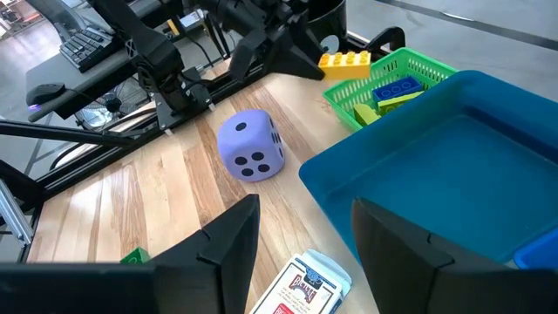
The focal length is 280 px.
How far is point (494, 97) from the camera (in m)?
0.33
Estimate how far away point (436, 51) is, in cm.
189.4
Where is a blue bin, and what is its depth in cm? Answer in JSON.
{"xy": [452, 160], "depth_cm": 34.6}
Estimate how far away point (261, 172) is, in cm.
41.5
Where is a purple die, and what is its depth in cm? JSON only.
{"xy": [248, 139], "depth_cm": 37.9}
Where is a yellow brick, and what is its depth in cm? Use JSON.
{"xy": [343, 66], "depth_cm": 34.9}
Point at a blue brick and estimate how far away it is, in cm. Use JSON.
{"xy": [405, 86], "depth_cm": 42.8}
